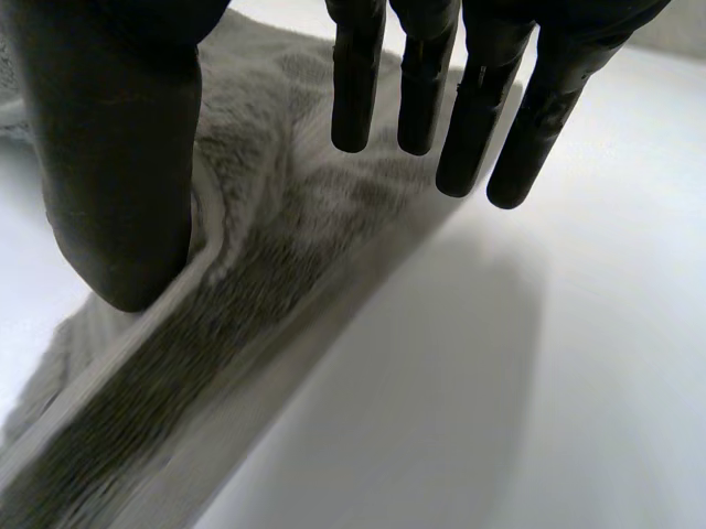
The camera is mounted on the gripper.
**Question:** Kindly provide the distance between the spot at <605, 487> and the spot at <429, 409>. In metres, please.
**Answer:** 0.084 m

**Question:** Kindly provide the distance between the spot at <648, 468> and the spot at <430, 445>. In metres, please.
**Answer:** 0.102 m

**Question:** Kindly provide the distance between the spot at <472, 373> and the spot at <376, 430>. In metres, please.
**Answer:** 0.059 m

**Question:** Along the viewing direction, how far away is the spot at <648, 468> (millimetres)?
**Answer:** 200 mm

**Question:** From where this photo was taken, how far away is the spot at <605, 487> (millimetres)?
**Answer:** 194 mm

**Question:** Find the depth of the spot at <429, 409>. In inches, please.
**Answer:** 8.3 in

